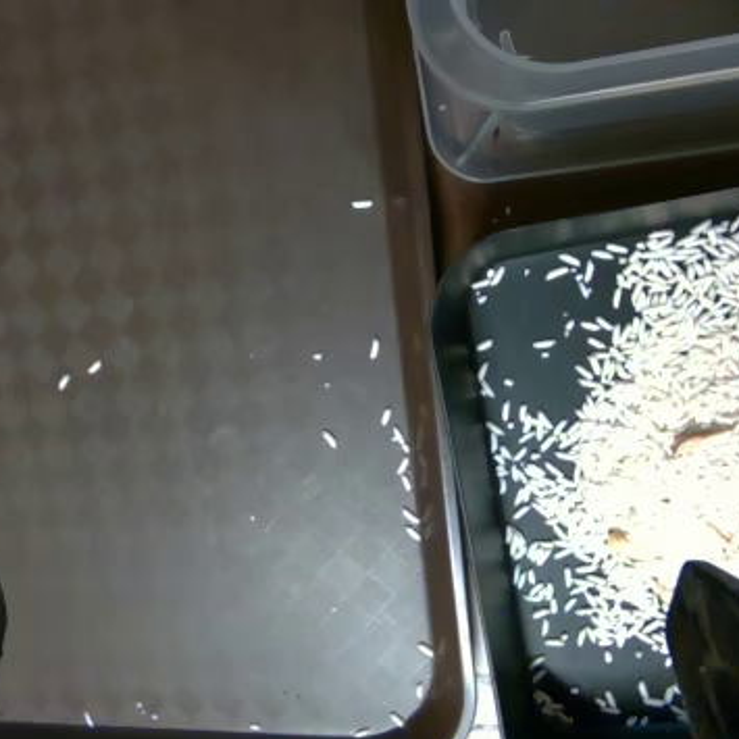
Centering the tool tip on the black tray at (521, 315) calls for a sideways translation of six centimetres to the right.
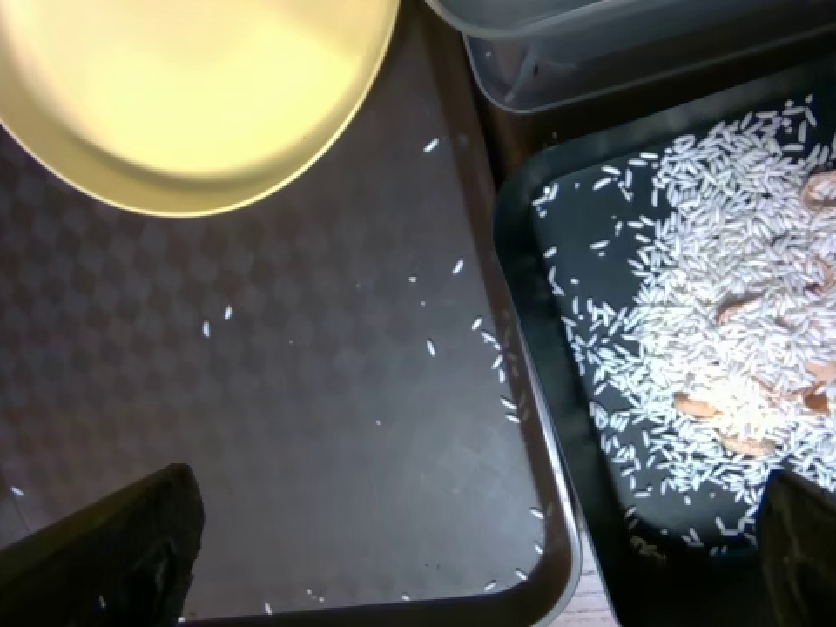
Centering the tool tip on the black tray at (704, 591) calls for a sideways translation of nine centimetres to the right.
